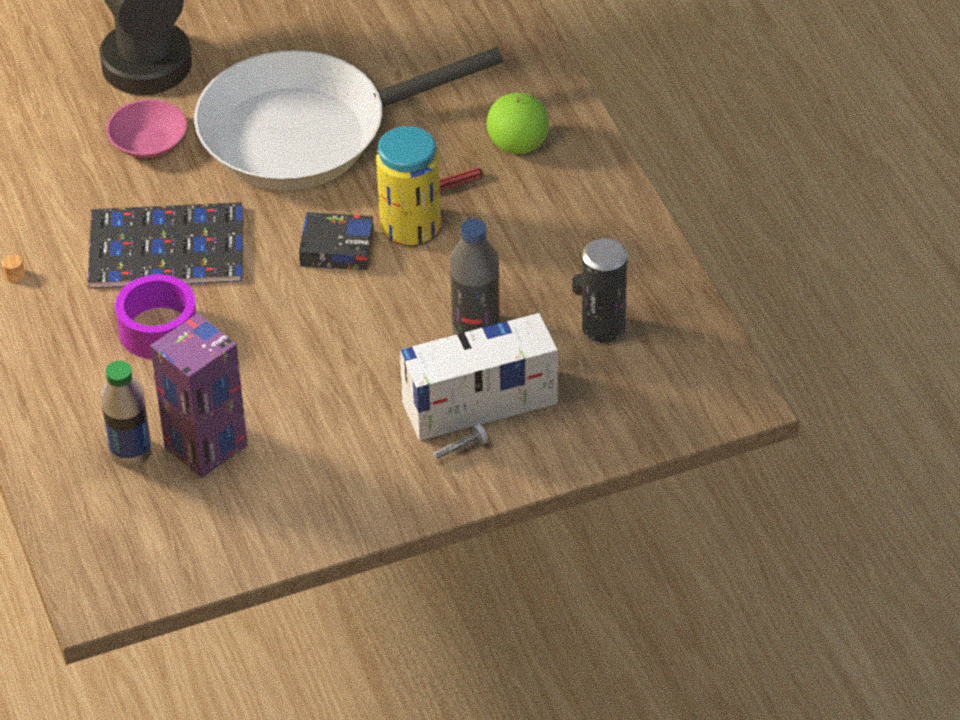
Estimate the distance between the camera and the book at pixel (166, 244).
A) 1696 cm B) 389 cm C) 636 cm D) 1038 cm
B
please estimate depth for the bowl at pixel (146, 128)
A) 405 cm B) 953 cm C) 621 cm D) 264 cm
A
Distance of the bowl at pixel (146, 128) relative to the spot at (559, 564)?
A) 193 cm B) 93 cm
B
